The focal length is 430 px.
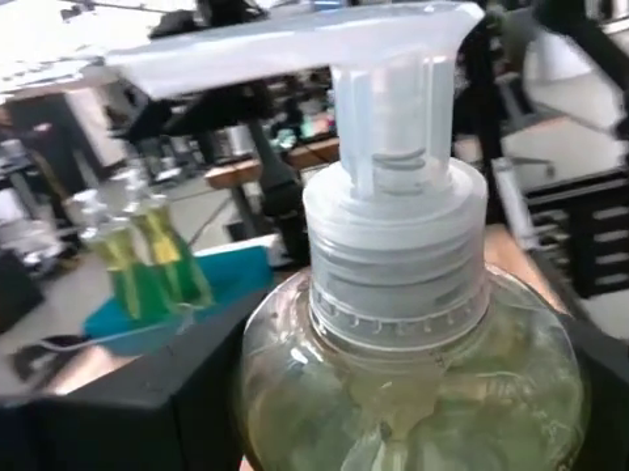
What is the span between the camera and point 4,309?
3.680 m

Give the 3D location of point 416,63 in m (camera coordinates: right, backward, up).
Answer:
(0.016, -0.066, 0.027)

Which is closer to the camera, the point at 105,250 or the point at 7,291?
the point at 105,250

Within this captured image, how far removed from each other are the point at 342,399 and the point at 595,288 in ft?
2.672

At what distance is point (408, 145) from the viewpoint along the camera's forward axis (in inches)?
2.78

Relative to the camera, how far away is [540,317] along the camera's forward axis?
0.259 ft

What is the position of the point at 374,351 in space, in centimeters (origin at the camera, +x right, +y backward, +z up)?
(1.1, -7.6, -2.1)

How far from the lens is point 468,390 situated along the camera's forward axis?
0.072 metres

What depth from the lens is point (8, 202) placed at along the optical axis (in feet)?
14.864

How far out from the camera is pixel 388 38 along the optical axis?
0.211ft

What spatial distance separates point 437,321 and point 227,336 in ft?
0.125

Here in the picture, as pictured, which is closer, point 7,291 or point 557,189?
point 557,189

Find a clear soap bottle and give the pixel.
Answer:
(409, 380)

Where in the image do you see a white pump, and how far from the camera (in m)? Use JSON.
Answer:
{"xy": [311, 52], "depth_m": 0.066}

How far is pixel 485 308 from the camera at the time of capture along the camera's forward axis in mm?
78

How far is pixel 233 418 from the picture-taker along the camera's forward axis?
0.079m

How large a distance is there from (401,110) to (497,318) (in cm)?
4.3

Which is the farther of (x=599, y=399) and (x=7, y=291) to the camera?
(x=7, y=291)

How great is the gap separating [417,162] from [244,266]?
71.8 cm
